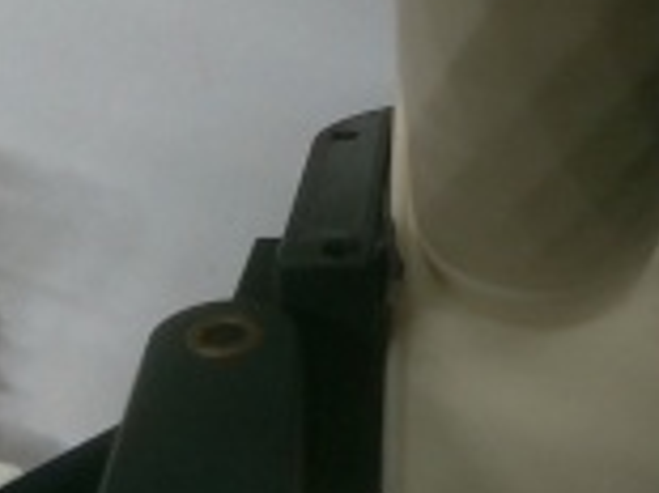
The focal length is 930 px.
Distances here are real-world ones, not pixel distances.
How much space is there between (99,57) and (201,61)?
0.073 ft

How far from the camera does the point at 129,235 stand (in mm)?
185

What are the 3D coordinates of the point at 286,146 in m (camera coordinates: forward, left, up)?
(0.189, 0.008, 0.021)

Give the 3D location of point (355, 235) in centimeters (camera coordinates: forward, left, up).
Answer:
(8.4, -0.2, 0.1)

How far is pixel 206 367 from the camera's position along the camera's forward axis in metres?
0.07

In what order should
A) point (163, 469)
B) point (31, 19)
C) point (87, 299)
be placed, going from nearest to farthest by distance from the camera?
1. point (163, 469)
2. point (87, 299)
3. point (31, 19)

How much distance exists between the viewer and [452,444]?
0.257ft

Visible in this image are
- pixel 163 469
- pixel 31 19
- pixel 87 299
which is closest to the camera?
pixel 163 469

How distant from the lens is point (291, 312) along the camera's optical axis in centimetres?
8.1

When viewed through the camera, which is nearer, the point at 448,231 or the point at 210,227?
the point at 448,231

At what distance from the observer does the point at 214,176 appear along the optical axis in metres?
0.19

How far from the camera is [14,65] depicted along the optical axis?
0.20 m

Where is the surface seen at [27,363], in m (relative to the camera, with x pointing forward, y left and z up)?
(0.177, 0.054, -0.021)

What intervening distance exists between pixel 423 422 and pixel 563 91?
35 mm

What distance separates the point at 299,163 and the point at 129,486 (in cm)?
12.9

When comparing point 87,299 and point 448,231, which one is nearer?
point 448,231

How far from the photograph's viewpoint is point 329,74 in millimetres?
194

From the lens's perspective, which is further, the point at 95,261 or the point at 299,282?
the point at 95,261

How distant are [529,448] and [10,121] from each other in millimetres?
152

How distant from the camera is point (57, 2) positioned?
0.682ft

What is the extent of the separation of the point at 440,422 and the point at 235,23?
141mm

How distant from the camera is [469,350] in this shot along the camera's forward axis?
0.08m
